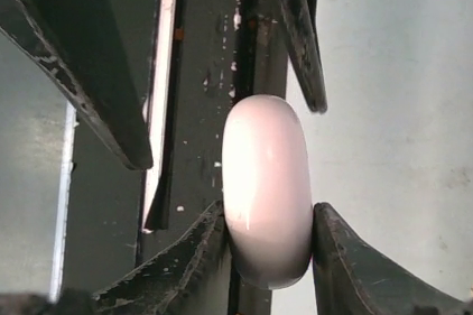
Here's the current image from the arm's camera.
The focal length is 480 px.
The actual length of the white earbud at pixel x=267, y=187 is close to 0.05m.
To fit around the white earbud at pixel x=267, y=187, the fingers should spread 0.02m.
The range from the camera to the white earbud at pixel x=267, y=187 is 0.12m.
